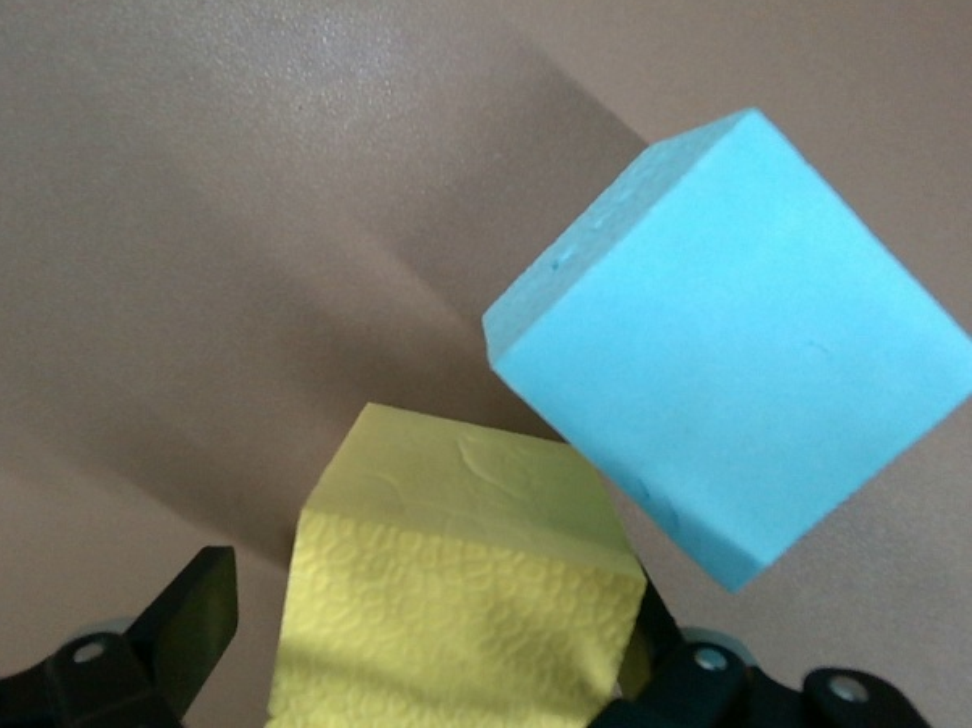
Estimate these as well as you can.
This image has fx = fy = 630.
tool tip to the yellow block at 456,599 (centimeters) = 6.1
